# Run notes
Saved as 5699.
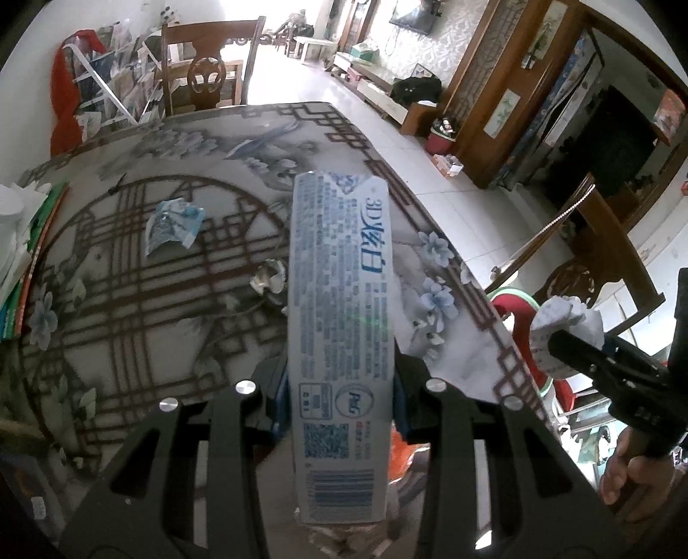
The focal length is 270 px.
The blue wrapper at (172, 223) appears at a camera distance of 25.3 cm.
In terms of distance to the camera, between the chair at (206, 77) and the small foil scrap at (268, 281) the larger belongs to the chair.
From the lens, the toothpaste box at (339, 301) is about 9.0 cm away.
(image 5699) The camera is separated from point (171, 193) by 31.3 cm.
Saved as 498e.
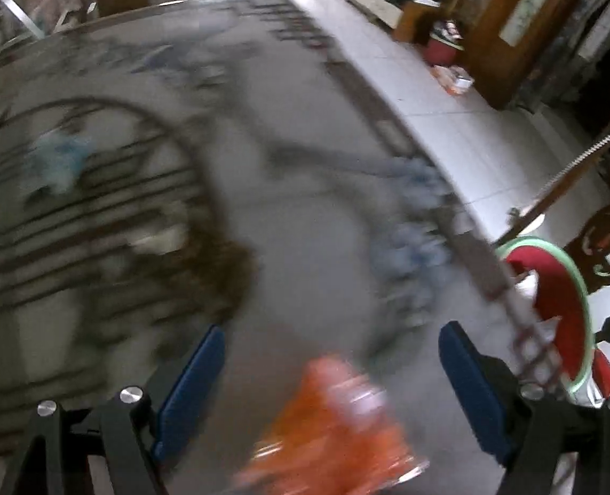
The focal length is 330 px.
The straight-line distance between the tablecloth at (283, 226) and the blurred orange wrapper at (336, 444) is 16.5 cm.
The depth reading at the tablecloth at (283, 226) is 25.9 cm.
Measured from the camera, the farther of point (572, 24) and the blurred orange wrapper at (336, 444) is point (572, 24).
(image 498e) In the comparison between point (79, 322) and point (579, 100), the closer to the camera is point (79, 322).
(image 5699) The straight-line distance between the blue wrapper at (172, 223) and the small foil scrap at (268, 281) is 13.7 cm.
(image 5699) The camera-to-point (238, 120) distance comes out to 45.7 cm.
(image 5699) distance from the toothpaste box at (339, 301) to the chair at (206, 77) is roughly 113.3 cm
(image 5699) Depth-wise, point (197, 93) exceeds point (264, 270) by 50.2 cm.
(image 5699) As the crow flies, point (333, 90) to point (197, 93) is 243.5 cm.
